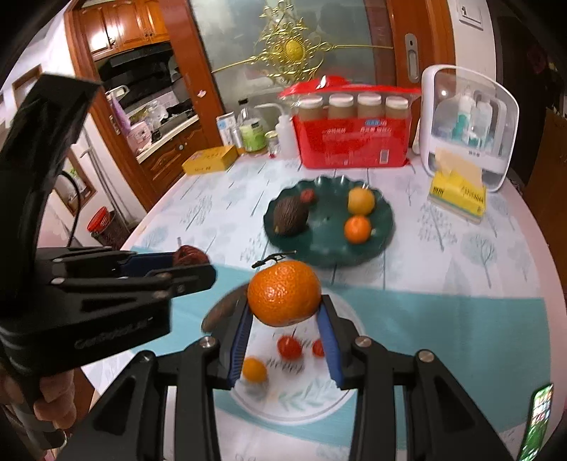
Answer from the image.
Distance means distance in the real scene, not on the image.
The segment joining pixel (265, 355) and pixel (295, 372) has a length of 48 millimetres.
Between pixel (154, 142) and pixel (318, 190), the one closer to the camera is pixel (318, 190).
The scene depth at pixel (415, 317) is 252 millimetres.
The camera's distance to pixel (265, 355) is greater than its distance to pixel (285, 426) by 70 millimetres.
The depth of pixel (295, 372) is 243 millimetres.
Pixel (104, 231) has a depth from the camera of 1035 millimetres.
